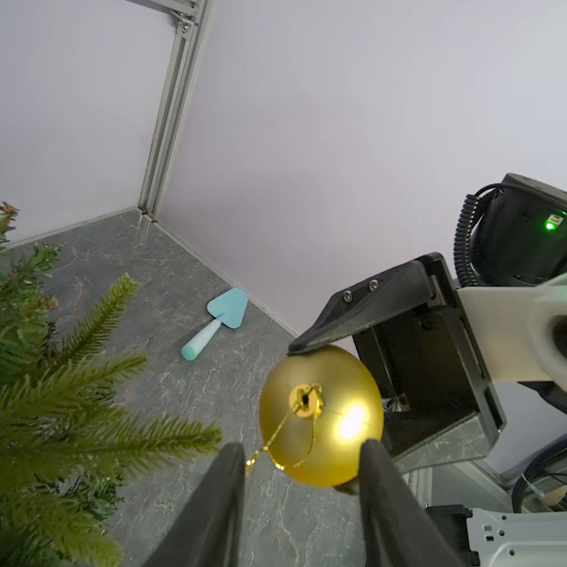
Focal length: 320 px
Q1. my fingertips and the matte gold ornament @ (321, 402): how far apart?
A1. 3.1 cm in a straight line.

